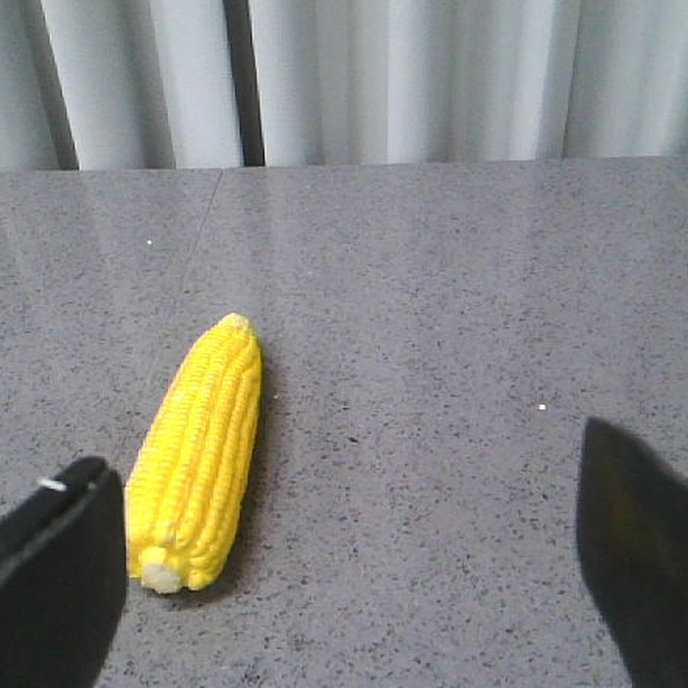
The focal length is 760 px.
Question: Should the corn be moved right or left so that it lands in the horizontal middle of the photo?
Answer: Right.

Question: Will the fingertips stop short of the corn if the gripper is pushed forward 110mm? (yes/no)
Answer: Yes.

